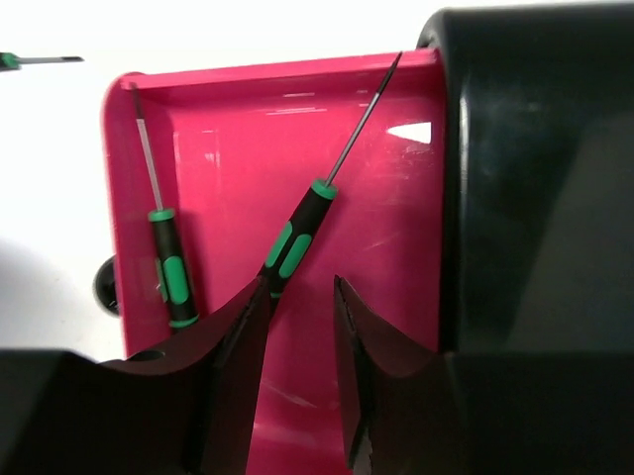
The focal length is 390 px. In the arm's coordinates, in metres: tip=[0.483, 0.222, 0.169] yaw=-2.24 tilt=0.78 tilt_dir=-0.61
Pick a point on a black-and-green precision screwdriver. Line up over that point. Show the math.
Black-and-green precision screwdriver: pixel (295, 237)
Going straight down, the gripper lands at: (305, 276)
Gap right in the picture ≈ -0.002 m
Gap up in the picture ≈ 0.019 m
Picture right, in the arm's axes = (cos(yaw), sin(yaw)) = (cos(-2.24), sin(-2.24)) = (-0.620, -0.784)
Picture up, in the arm's axes = (-sin(yaw), cos(yaw)) = (0.784, -0.620)
Move = gap right * picture right + gap up * picture up = -0.002 * (-0.620, -0.784) + 0.019 * (0.784, -0.620) = (0.016, -0.010) m
Goal = tip + move = (0.483, 0.222) + (0.016, -0.010) = (0.499, 0.212) m
Distance to move = sqrt(0.016^2 + (-0.010)^2) = 0.019 m
Already lined up (within 0.02 m)? 0.019 < 0.02, so yes
